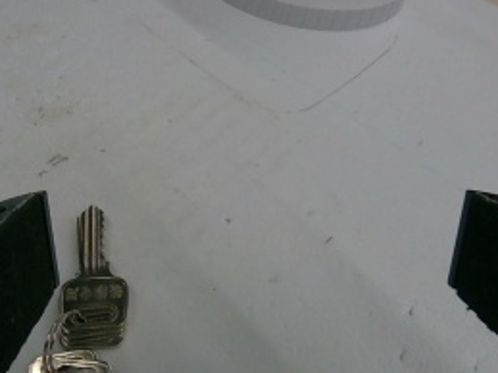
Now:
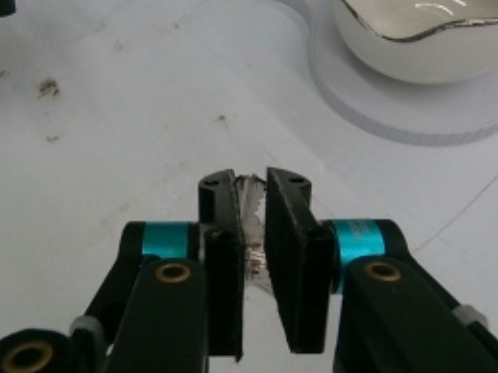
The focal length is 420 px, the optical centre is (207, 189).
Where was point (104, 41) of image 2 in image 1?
out of view
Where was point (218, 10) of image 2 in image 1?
out of view
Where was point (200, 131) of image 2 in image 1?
[63, 1]
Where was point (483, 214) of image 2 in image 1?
[371, 83]
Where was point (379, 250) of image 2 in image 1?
on the gripper
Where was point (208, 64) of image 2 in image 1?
out of view
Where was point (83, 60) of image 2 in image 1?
out of view
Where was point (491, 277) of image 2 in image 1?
[384, 134]
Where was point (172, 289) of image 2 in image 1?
on the gripper
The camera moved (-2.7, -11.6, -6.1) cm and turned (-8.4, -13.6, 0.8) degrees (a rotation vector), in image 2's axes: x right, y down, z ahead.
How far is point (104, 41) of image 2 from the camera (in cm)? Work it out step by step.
Match in image 1: out of view, so can't triangulate
Depth by eye ≈ 38.4 cm
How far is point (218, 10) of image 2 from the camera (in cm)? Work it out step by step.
Match in image 1: out of view, so can't triangulate
Depth by eye ≈ 38.6 cm
